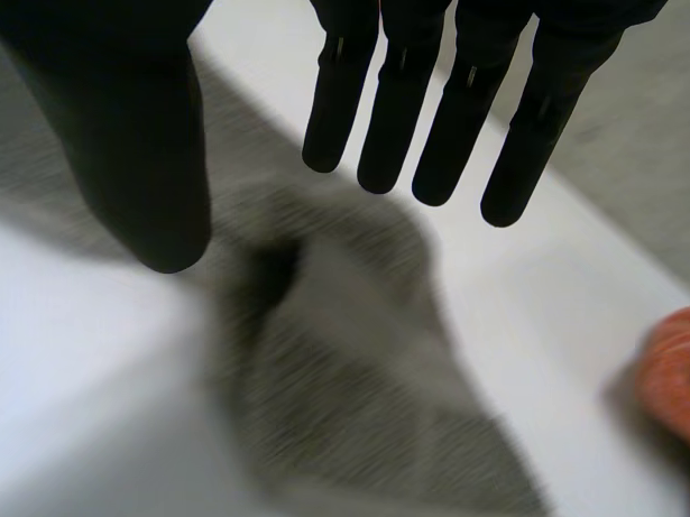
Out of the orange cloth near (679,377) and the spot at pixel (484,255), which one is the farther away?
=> spot at pixel (484,255)
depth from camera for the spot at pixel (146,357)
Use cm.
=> 23.2
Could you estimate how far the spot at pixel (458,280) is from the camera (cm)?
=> 35.8
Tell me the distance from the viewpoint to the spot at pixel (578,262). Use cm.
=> 48.2
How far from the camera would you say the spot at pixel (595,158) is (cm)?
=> 62.6
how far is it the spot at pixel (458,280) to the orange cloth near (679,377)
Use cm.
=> 15.4
